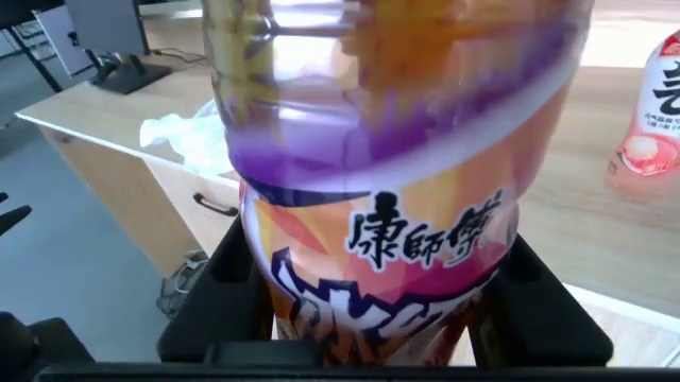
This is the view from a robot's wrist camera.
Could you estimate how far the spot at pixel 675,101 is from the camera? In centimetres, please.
Around 28.2 cm.
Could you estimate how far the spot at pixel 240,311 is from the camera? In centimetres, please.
Around 7.3 cm.
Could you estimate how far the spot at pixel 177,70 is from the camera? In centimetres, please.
Around 105.4 cm.
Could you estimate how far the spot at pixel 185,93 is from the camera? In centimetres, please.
Around 88.2 cm.
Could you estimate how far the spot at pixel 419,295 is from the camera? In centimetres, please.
Around 7.0 cm.
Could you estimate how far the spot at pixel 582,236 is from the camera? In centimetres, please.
Around 34.8 cm.
